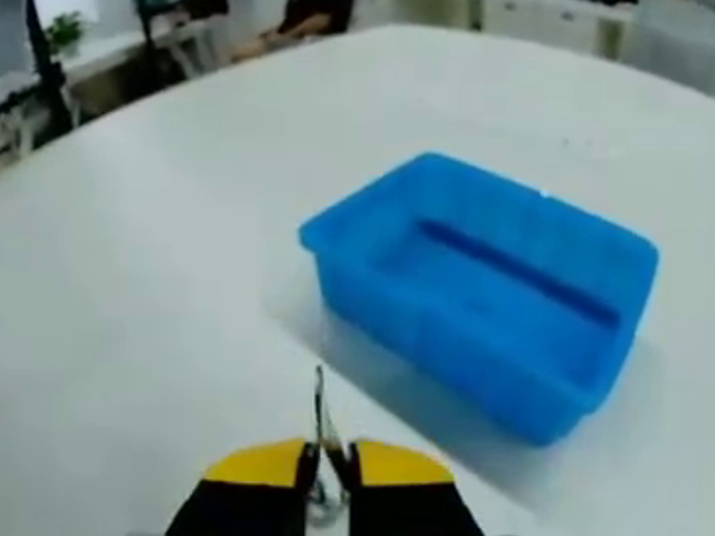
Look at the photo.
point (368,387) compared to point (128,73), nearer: point (368,387)
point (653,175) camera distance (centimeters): 34.8
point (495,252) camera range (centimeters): 26.6
